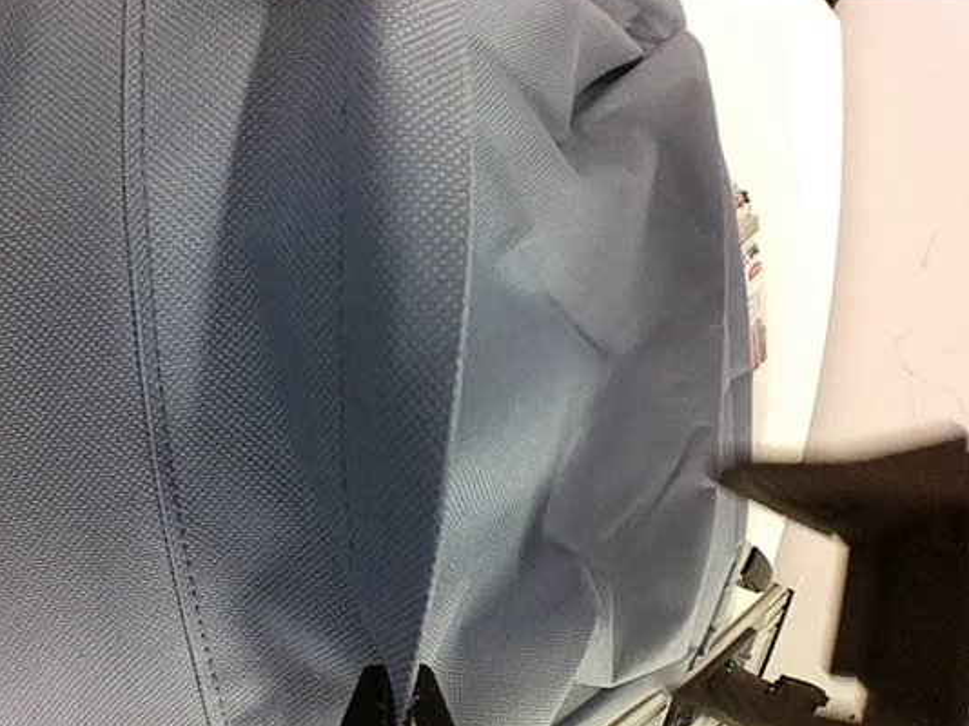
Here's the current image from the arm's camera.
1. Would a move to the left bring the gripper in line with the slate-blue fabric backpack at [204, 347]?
Yes
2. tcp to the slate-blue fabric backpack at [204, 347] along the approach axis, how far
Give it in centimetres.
4.0 cm
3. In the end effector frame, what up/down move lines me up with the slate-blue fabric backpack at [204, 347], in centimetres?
Up by 4.3 cm
